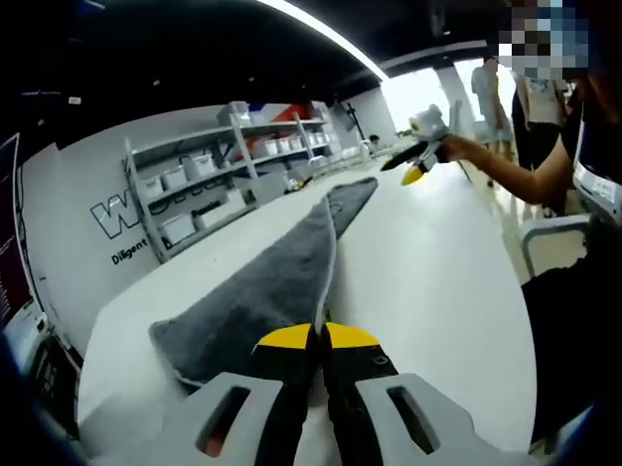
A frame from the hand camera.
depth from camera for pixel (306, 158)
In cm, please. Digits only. 458.1
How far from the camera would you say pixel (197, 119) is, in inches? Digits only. 105.1
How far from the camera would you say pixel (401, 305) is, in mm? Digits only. 159
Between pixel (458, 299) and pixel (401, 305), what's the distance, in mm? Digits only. 50
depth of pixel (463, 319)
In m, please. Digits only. 0.115
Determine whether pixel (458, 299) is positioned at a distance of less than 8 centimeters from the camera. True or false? False.
